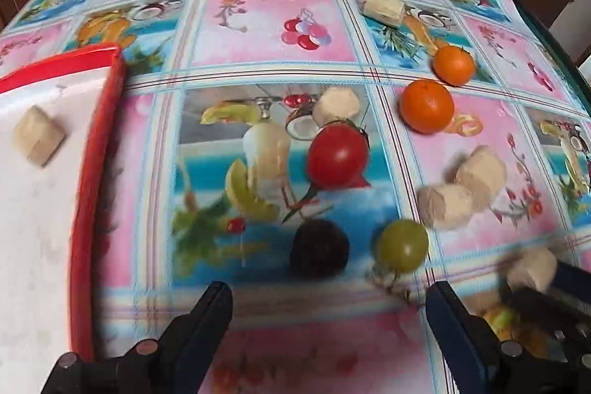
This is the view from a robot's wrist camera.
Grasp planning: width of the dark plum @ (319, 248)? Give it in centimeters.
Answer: 2.6 centimeters
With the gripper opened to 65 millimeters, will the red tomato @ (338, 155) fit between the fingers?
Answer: Yes
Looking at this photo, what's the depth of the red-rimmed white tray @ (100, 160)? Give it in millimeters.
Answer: 126 millimeters
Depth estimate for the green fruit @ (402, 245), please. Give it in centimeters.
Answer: 13.5 centimeters
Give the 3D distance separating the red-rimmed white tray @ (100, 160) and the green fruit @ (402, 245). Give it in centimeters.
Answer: 16.0 centimeters
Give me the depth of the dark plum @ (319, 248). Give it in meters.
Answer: 0.127 meters
